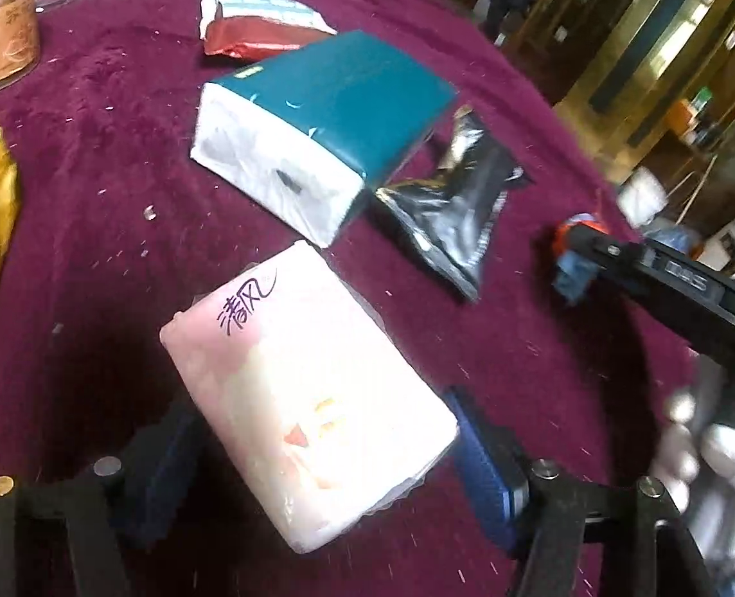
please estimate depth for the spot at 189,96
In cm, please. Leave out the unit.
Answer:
21.2
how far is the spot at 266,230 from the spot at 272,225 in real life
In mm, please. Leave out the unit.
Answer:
4
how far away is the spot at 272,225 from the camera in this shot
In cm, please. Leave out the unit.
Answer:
18.5
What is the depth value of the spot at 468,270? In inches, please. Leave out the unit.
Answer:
7.8
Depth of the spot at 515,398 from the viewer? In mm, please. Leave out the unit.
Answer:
192
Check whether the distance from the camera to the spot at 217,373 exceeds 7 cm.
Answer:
yes
